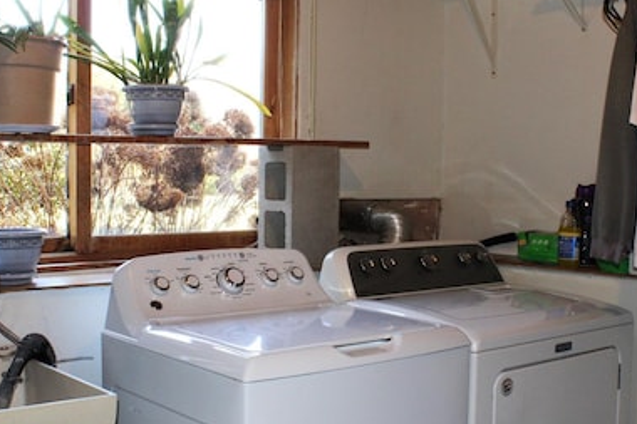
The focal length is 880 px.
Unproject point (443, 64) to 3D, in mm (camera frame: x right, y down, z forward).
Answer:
(479, -564, 3406)

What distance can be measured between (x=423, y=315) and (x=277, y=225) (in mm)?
786

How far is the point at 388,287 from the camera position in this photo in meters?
2.46

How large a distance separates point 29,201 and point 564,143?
1.74 metres

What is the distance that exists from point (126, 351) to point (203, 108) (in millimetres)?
1051

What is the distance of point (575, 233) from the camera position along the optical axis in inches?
111

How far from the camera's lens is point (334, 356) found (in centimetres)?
177

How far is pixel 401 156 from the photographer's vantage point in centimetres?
328

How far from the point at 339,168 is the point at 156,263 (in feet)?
3.20

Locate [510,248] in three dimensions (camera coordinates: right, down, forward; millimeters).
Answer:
(691, 133, 3171)

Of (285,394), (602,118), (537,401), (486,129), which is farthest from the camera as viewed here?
(486,129)

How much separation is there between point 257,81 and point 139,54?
609 millimetres

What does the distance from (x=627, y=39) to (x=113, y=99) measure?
1501 mm

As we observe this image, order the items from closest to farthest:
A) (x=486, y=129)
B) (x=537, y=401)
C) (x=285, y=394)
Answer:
(x=285, y=394)
(x=537, y=401)
(x=486, y=129)

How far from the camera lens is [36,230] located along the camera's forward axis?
90.0 inches

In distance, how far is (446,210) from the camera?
3.39 meters

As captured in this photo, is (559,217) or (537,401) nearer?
(537,401)

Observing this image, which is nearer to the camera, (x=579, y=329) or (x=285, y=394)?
(x=285, y=394)

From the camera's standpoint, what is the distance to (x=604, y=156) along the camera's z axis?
251 cm

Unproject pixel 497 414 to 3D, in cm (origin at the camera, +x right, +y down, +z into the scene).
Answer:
(42, 48, 207)

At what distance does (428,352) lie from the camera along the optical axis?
193cm

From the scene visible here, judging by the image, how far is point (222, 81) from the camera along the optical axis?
9.31ft

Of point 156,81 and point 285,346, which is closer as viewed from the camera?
point 285,346
